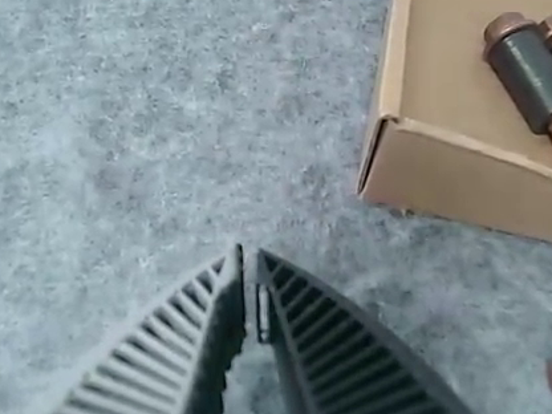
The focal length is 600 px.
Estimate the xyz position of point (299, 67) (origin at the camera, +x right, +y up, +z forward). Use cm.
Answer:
(0.9, 5.2, 22.2)

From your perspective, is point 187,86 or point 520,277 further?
point 187,86

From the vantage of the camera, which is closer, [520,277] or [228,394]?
[228,394]

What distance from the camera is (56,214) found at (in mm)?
186

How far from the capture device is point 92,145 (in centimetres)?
20.0

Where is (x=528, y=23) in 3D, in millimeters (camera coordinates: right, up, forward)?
(90, 66, 209)

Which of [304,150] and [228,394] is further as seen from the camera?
[304,150]

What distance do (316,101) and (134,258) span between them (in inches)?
3.31

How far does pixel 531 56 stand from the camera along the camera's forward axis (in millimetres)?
205

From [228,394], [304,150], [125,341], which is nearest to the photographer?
[125,341]

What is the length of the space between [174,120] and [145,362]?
123mm

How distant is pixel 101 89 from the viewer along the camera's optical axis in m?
0.21

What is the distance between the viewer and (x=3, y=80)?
0.21 m

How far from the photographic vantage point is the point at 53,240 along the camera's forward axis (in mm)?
182

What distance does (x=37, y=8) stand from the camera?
23.0cm

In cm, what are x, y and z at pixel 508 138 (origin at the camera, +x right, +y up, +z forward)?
(8.2, 2.4, 20.7)

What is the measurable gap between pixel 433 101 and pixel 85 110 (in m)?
0.12

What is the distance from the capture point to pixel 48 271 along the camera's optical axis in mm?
177

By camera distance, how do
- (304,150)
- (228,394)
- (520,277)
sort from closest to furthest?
(228,394)
(520,277)
(304,150)

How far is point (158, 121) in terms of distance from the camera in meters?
0.21

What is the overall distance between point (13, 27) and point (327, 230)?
0.14 m
